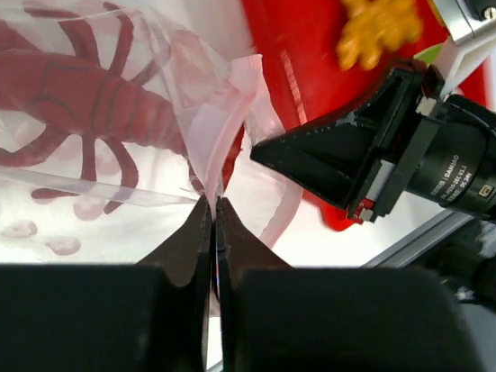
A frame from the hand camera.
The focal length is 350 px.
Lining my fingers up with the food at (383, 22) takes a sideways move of 19.8 centimetres to the right.
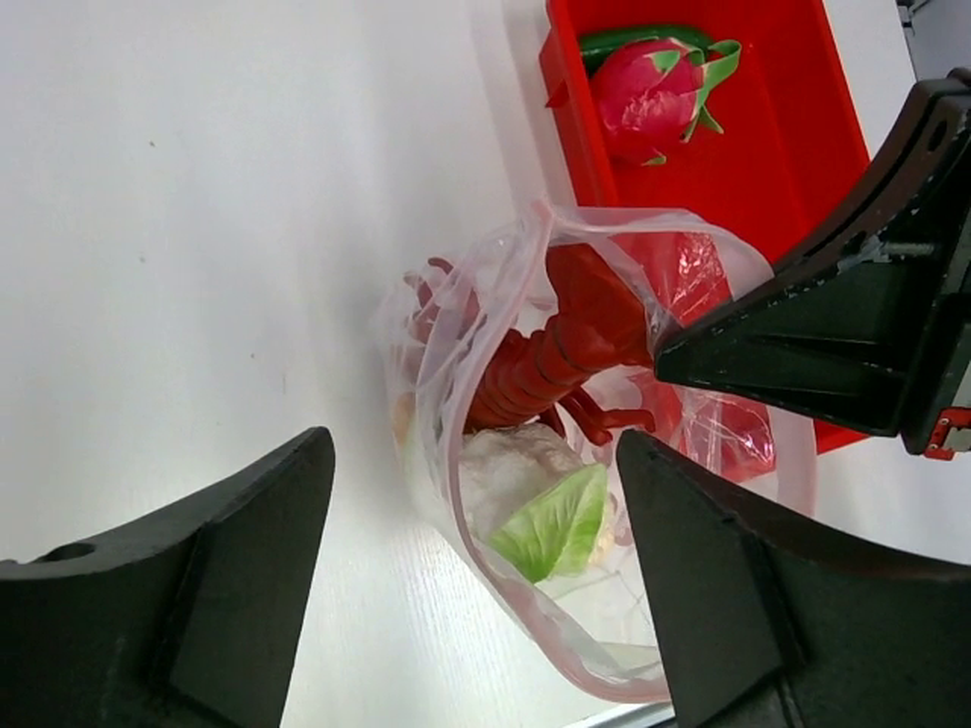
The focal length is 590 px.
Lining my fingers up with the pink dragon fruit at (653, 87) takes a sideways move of 13.4 centimetres to the right.
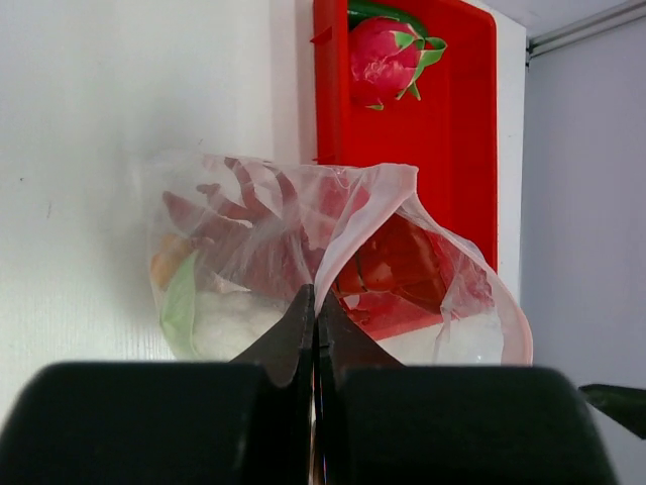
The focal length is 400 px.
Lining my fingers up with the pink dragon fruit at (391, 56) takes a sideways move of 7.4 centimetres to the right.
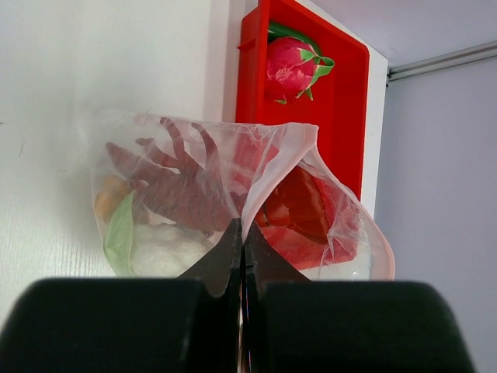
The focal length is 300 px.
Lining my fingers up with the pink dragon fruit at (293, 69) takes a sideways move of 6.8 centimetres to the right.
